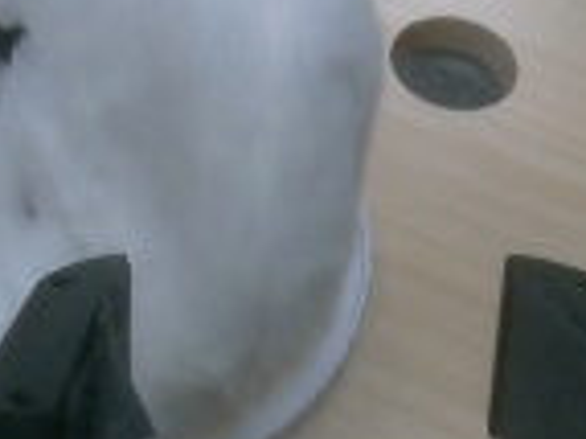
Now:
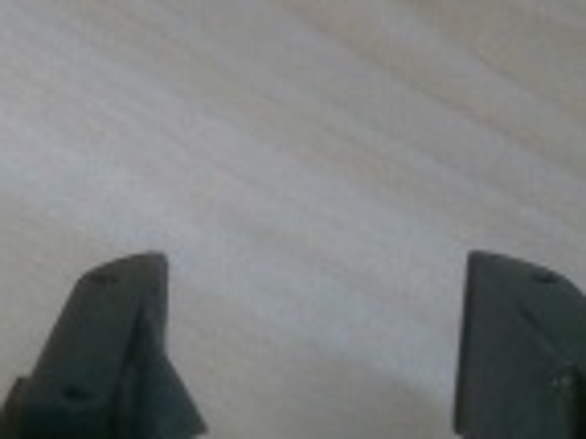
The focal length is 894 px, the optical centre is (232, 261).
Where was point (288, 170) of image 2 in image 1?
out of view
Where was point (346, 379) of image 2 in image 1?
out of view
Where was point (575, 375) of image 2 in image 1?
on the gripper
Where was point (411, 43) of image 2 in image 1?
out of view
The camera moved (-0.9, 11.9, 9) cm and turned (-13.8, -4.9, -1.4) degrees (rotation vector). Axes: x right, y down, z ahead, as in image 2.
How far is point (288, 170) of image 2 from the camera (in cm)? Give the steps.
Match in image 1: out of view, so can't triangulate
Depth ≈ 14.9 cm
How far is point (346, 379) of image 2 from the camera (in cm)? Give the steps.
Match in image 1: out of view, so can't triangulate
Depth ≈ 13.9 cm
